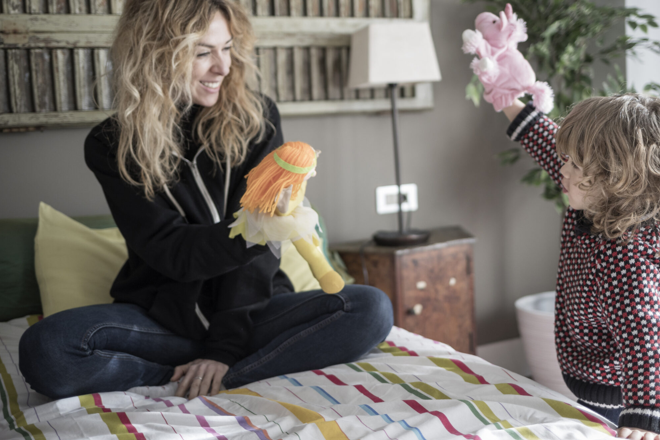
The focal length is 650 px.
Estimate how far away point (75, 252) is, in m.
1.692
